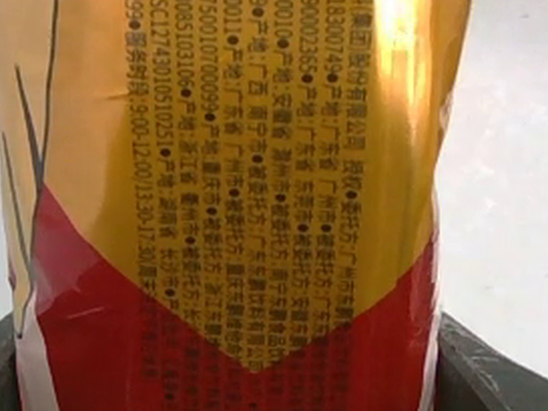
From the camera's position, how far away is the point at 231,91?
82mm

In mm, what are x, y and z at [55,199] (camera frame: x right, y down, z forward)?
(-25, -1, 88)

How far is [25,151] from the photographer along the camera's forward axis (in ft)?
0.293

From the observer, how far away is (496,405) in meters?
0.092

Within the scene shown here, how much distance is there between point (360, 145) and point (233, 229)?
17 millimetres

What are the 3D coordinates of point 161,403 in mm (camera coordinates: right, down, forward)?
(-14, 24, 94)

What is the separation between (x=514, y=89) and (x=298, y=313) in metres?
0.260

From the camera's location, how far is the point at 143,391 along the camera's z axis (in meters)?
0.093

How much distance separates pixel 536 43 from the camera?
32.7cm

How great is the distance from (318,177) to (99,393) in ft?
0.126

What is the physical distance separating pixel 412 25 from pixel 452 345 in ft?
0.171

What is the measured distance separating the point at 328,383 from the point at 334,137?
30 mm

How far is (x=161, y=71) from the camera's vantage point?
0.081m

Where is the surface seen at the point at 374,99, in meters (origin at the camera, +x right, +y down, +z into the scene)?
(0.010, -0.011, 0.082)

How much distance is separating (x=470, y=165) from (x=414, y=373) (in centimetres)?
23.2

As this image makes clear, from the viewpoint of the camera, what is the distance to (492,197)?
0.318 metres

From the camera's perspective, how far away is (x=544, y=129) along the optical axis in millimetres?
321

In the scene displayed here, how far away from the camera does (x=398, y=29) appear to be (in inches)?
3.19
